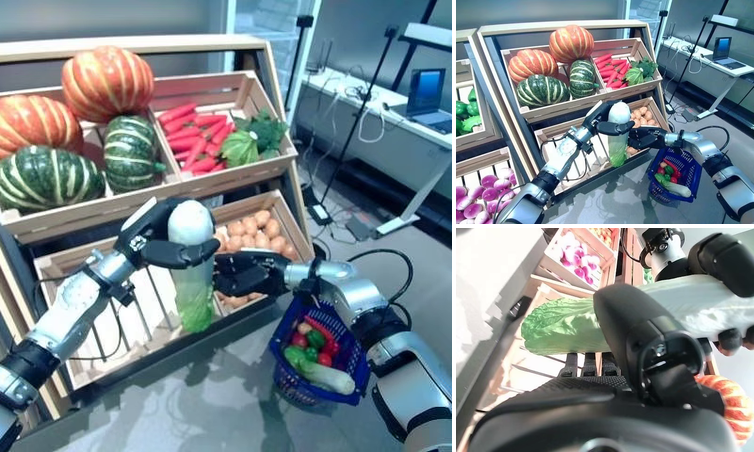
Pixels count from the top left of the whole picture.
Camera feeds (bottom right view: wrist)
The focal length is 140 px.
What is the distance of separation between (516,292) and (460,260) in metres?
0.30

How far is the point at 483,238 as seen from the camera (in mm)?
801

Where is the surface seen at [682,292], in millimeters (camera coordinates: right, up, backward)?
(65, 38, -115)

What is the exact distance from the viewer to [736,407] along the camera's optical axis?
1.317ft

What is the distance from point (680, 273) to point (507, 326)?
94.4 centimetres

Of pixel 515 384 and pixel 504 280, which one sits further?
pixel 504 280

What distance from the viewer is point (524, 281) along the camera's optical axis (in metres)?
1.01

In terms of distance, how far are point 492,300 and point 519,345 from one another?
0.51m

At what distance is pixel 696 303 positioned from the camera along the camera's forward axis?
113 millimetres

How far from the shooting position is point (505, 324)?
33.18 inches

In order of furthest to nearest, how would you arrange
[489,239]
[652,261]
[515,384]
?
[489,239]
[515,384]
[652,261]

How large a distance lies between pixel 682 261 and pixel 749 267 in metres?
0.12

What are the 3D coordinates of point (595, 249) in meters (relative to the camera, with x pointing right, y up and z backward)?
(-0.055, 0.607, -0.967)

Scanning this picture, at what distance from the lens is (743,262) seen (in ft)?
0.33

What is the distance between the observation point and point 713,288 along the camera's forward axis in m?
0.11

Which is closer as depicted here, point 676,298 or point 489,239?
point 676,298

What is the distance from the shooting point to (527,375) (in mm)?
490
